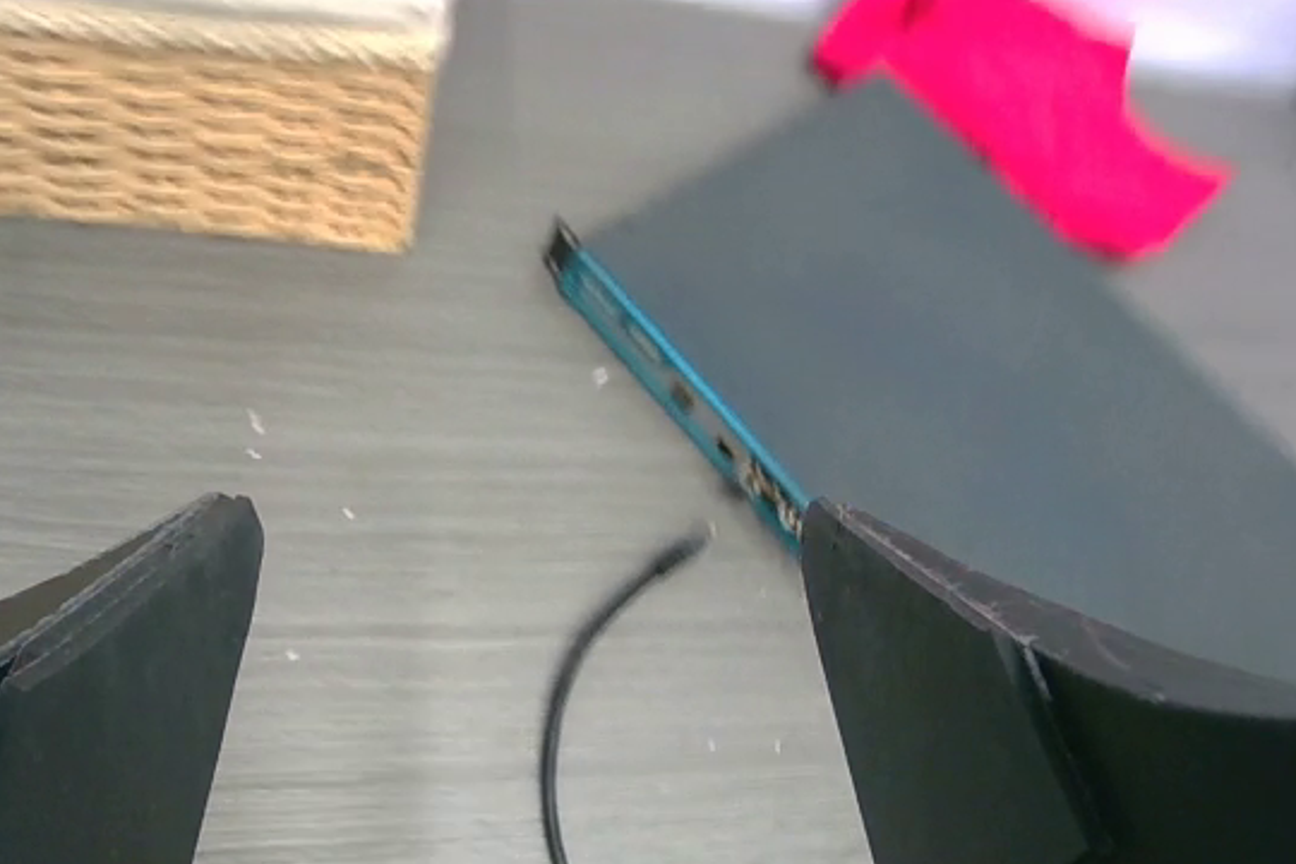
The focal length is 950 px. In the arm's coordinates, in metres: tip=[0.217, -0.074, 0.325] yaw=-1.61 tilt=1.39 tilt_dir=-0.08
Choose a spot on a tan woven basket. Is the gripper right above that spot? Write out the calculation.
Tan woven basket: pixel (118, 118)
Going straight down, the gripper lands at: (378, 786)
Offset right in the picture ≈ -0.149 m
Offset up in the picture ≈ 0.268 m
Picture right, in the arm's axes = (cos(yaw), sin(yaw)) = (cos(-1.61), sin(-1.61)) = (-0.039, -0.999)
Picture up, in the arm's axes = (-sin(yaw), cos(yaw)) = (0.999, -0.039)
Move = offset right × picture right + offset up × picture up = -0.149 × (-0.039, -0.999) + 0.268 × (0.999, -0.039) = (0.274, 0.138) m
Goal = tip + move = (0.217, -0.074) + (0.274, 0.138) = (0.491, 0.064) m
Distance to move = √(0.274² + 0.138²) = 0.307 m
Lined up (within 0.02 m)? 0.307 ≥ 0.02, so no
